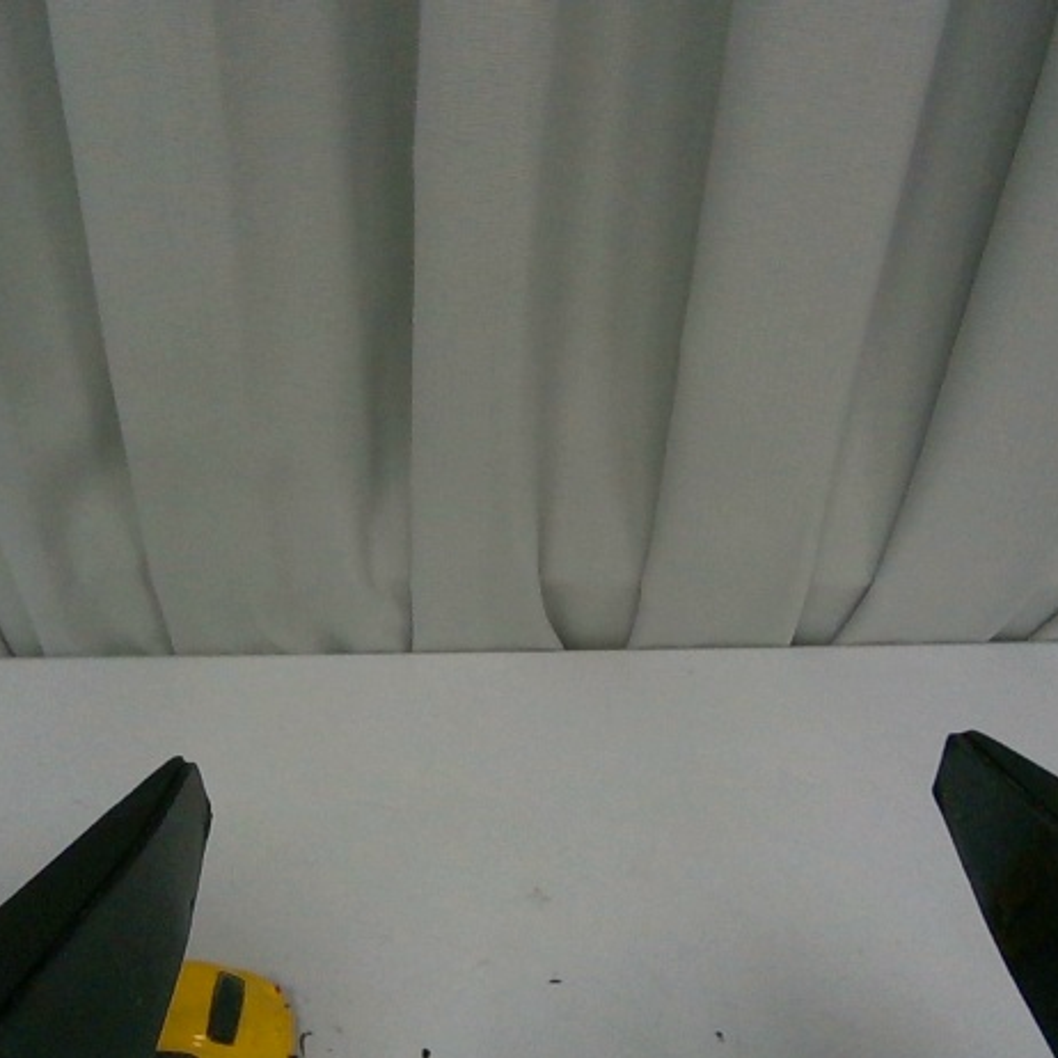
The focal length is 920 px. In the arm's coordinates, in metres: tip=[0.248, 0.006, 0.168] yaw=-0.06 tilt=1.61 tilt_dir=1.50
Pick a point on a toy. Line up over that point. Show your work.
Toy: pixel (218, 1038)
Going straight down, the gripper lands: below the picture
Offset right in the picture ≈ -0.094 m
Offset up in the picture ≈ 0.122 m
Picture right, in the arm's axes = (cos(yaw), sin(yaw)) = (cos(-0.06), sin(-0.06)) = (0.998, -0.060)
Picture up, in the arm's axes = (-sin(yaw), cos(yaw)) = (0.060, 0.998)
Move = offset right × picture right + offset up × picture up = -0.094 × (0.998, -0.060) + 0.122 × (0.060, 0.998) = (-0.086, 0.127) m
New position = tip + move = (0.248, 0.006) + (-0.086, 0.127) = (0.162, 0.133) m
Distance to move = √((-0.086)² + 0.127²) = 0.153 m
Already lined up (within 0.02 m)? 0.153 ≥ 0.02, so no
